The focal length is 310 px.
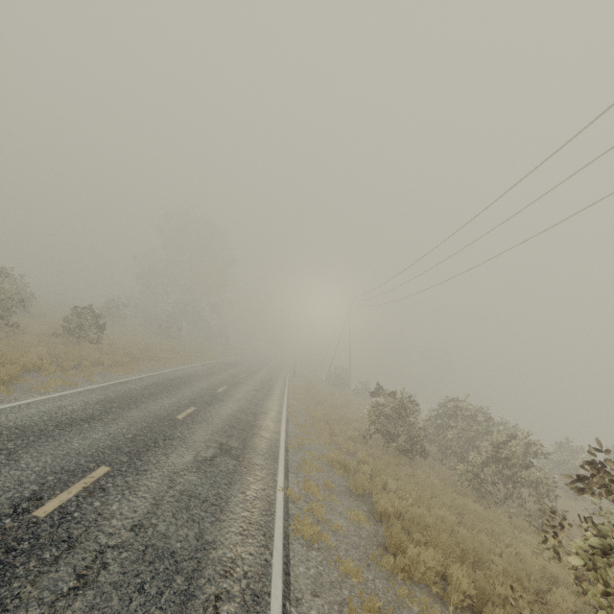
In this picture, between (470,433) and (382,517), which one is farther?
(470,433)

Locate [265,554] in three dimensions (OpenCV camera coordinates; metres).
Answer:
(-0.70, 4.18, 5.18)

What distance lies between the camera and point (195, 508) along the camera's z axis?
5730 millimetres

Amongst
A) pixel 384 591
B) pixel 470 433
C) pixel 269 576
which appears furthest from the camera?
pixel 470 433

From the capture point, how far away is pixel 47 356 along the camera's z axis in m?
12.8

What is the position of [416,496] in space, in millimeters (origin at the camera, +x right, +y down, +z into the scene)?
(3654, 6302, 10211)

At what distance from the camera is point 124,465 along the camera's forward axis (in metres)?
6.40

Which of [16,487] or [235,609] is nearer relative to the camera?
[235,609]

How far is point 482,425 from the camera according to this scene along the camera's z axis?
46.8 feet

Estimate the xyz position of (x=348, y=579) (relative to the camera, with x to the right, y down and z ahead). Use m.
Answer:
(0.74, 4.83, 5.43)

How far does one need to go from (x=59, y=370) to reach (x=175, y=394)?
4.62 metres

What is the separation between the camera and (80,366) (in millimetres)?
14055

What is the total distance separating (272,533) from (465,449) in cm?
1243

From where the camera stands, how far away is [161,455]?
24.1 ft

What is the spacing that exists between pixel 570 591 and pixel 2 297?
23.4m

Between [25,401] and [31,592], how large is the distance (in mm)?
6873

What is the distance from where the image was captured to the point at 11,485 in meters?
4.88

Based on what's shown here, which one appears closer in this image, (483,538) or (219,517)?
(219,517)

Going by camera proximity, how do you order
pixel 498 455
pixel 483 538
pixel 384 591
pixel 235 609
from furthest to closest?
1. pixel 498 455
2. pixel 483 538
3. pixel 384 591
4. pixel 235 609

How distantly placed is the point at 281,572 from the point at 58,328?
2272 cm

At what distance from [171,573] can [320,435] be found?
10803 mm

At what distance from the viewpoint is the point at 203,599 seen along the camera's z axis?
397 centimetres
